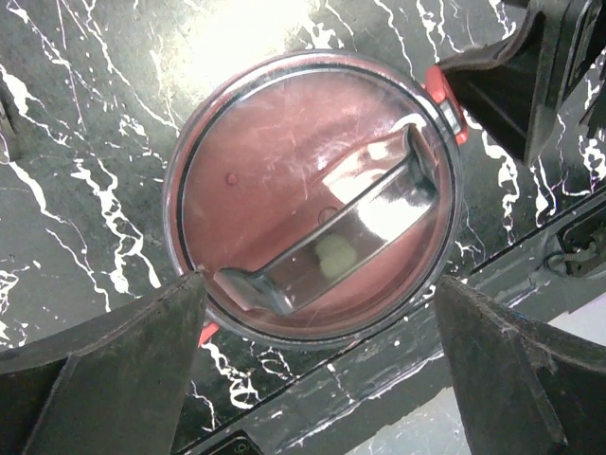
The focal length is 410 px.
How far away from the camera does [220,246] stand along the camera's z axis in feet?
0.611

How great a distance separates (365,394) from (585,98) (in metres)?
0.394

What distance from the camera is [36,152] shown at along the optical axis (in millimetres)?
322

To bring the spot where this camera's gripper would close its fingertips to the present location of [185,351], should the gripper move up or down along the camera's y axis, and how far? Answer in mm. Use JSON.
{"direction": "down", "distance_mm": 20}

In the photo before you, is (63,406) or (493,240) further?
(493,240)

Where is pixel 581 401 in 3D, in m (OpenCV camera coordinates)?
(0.044, 0.027, 0.061)

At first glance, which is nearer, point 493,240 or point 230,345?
point 230,345

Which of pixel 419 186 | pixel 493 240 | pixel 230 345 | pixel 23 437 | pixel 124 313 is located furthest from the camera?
pixel 493 240

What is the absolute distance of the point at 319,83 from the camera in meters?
0.176

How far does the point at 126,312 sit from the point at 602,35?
189 millimetres

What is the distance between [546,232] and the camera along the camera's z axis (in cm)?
44.4

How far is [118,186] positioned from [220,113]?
0.204m

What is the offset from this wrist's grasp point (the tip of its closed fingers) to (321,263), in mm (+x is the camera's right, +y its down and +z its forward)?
(2, -5, 13)

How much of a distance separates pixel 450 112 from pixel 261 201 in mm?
101

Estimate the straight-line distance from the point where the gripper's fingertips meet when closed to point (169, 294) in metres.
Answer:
0.053

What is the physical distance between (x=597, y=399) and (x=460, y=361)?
60mm

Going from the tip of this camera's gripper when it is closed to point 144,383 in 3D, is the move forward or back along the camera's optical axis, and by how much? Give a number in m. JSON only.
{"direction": "back", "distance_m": 0.048}

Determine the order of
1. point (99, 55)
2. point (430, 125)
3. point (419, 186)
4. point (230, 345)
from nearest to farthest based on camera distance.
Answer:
point (419, 186)
point (430, 125)
point (99, 55)
point (230, 345)

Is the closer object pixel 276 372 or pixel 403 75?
pixel 403 75

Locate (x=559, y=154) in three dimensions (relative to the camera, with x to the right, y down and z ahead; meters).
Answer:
(0.272, -0.078, 0.418)

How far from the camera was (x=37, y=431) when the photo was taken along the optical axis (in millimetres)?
64

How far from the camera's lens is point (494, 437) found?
94 mm

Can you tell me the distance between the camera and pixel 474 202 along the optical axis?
1.356ft

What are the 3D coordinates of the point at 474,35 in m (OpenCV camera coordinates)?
(0.157, -0.175, 0.365)

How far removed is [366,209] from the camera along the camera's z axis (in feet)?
0.522

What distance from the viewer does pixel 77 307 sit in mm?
361

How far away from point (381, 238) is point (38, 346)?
11.8 centimetres
